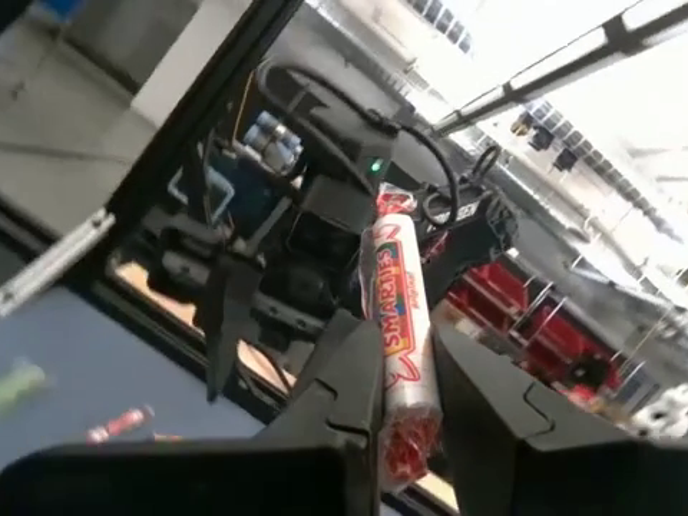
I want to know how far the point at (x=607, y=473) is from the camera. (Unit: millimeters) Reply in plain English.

Relative to the camera, the point at (x=607, y=473) sits at a depth of 40 mm.

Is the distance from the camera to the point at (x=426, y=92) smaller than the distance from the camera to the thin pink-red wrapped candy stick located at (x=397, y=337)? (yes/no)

no

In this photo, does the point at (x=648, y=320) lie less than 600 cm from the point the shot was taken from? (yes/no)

yes

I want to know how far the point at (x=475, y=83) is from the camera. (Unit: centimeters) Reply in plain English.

Relative to the camera, the point at (x=475, y=83) sits at a depth of 385.7 cm.

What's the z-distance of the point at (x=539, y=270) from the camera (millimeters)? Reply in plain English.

Looking through the camera, the point at (x=539, y=270) is about 4548 mm away.

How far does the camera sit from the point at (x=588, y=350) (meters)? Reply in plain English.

The point at (x=588, y=350) sits 4.423 m from the camera.

